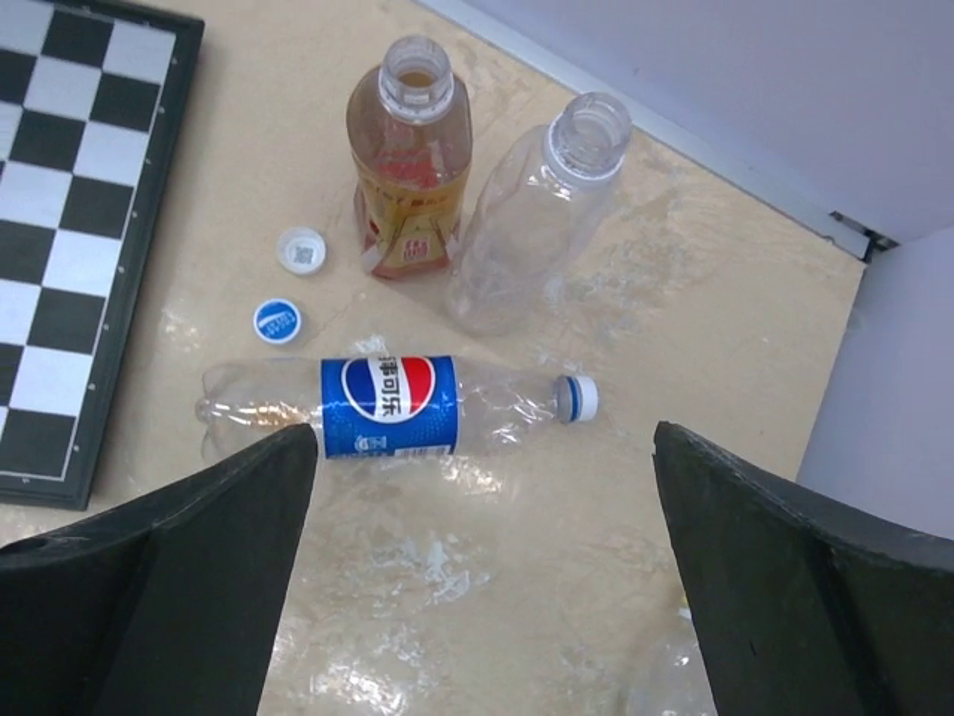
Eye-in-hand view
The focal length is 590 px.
Seen from the wrist camera, is moving the white cap @ (300, 246) toward the chessboard @ (94, 73) a move to the right or to the left?
Answer:
left
Please say whether the chessboard @ (94, 73) appears left or right of the blue cap @ (276, 321) in the photo.
Answer:
left
Where the white cap @ (300, 246) currently is, that's where the Pepsi bottle @ (412, 406) should go; what's the move in the camera's left/right, up/down and forward/back directions? Report lengths in centimeters.
Answer:
7.9 cm to the left; 10.1 cm up; 4.7 cm forward
On screen, must the Pepsi bottle move down or up to reach the chessboard @ (94, 73)?
Answer:
up
Does the white cap @ (300, 246) measure more than 1 cm in width?
Answer:
yes
Is the blue cap @ (276, 321) under 6 cm across?
Answer:
yes
With respect to the picture, does the blue cap @ (276, 321) head down or up to reach the chessboard @ (94, 73)?
Answer:
up
